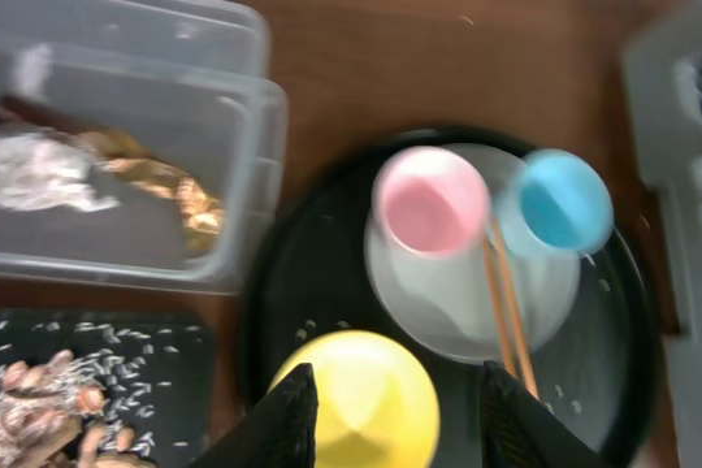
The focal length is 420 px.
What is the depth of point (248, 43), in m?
0.31
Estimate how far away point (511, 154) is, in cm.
39.4
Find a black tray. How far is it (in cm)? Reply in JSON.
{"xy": [310, 297], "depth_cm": 34.9}
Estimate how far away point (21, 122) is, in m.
0.26
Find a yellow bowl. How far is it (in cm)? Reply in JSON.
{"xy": [378, 417], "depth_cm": 33.6}
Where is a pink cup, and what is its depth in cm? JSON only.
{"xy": [430, 202], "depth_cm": 31.4}
